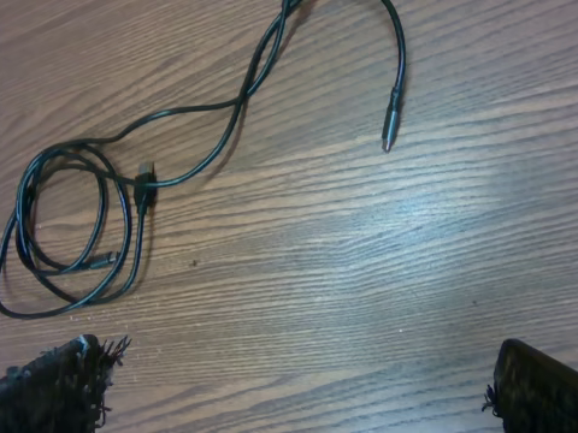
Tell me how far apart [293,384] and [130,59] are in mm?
323

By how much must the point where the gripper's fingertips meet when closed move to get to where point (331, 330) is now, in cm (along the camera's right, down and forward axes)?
(2.7, 4.8, 18.6)

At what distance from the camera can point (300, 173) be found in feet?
0.99

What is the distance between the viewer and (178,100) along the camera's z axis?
13.72 inches

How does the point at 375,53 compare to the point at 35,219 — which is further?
the point at 35,219

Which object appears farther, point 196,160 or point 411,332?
point 196,160

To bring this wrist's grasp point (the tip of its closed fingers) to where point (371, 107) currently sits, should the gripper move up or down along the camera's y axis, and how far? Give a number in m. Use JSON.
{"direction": "up", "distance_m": 0.116}

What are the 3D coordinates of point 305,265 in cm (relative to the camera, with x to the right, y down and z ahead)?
(1.3, 3.6, 29.3)

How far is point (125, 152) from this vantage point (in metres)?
0.36

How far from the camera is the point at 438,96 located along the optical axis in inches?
10.74

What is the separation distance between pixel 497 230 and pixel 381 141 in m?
0.10

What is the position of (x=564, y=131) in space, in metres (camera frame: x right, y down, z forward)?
(0.179, -0.055, 0.243)

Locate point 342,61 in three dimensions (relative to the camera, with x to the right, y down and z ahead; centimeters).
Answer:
(4.2, -12.0, 30.1)

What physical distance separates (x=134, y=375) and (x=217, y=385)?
0.257ft

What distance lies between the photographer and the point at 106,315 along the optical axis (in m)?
0.35

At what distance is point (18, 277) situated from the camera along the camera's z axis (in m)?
0.39

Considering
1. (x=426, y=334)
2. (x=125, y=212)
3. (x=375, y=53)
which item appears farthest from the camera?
(x=125, y=212)

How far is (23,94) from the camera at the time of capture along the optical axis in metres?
0.42

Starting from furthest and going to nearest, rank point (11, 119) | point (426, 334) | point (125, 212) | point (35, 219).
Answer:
point (11, 119), point (35, 219), point (125, 212), point (426, 334)

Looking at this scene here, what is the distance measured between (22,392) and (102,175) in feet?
1.05

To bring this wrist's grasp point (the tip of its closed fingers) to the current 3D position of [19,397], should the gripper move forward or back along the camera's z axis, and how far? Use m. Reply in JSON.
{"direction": "back", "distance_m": 0.025}

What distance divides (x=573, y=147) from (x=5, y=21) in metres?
0.56

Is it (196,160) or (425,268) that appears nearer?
(425,268)

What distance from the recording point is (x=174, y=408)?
12.47 inches

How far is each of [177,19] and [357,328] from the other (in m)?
0.31

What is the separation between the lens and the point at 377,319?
0.888 feet

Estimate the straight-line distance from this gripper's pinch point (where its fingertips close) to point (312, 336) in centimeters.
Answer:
19.8
